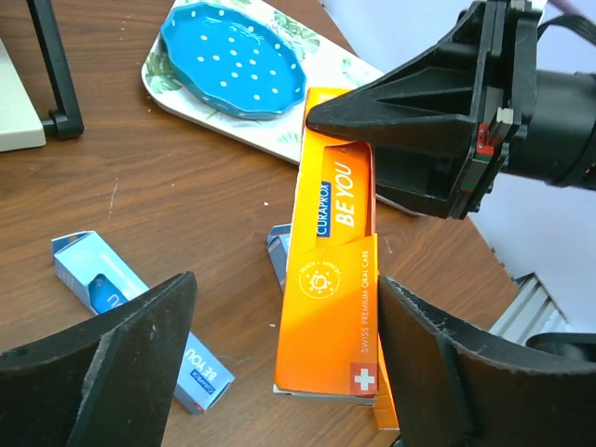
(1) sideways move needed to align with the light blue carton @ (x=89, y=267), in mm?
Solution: 149 mm to the left.
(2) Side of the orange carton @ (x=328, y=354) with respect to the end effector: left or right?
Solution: Right.
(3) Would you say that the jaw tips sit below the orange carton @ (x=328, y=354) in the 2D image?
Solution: No.
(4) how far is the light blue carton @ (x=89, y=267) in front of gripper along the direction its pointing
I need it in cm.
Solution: 7.4 cm.
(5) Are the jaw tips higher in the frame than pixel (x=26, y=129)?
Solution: No.
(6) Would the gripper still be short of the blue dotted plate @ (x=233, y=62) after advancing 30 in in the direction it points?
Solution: No.
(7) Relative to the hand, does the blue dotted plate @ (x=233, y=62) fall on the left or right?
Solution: Left.
